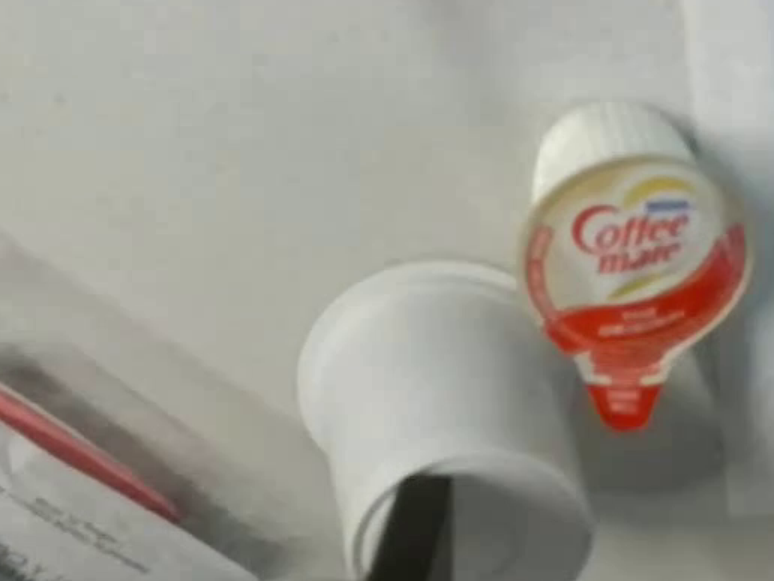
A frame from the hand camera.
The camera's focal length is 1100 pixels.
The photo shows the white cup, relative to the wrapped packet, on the right.
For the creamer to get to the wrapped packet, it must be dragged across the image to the left.
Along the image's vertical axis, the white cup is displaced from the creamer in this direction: down.
